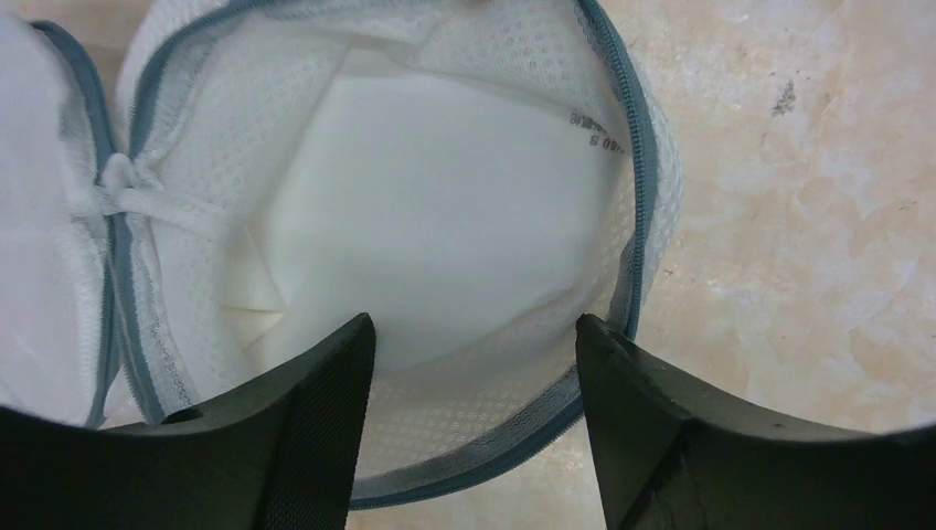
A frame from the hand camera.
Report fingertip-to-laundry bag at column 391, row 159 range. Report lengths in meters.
0.07m
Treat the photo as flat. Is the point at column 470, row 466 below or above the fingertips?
below
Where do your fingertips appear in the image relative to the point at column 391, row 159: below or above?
below
